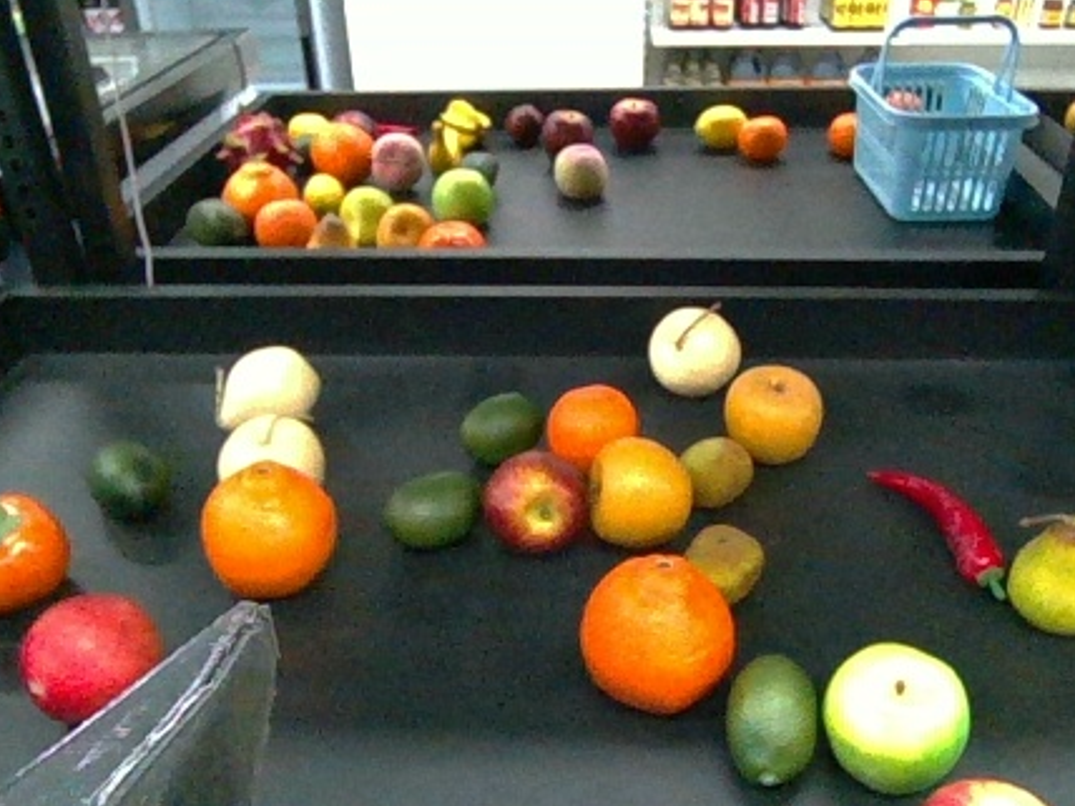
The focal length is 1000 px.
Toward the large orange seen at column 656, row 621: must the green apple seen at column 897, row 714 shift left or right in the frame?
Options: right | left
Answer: left
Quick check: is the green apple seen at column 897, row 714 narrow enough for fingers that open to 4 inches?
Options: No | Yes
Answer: Yes
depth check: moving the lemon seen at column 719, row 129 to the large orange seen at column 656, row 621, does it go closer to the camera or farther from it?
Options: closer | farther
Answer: closer
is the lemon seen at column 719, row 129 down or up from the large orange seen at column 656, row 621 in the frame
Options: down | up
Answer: up
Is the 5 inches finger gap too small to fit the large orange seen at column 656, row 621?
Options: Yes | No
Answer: No
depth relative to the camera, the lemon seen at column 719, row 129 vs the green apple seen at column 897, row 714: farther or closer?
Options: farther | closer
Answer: farther
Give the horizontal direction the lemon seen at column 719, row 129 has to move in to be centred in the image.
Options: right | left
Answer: left
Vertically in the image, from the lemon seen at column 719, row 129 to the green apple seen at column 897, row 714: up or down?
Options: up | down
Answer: down
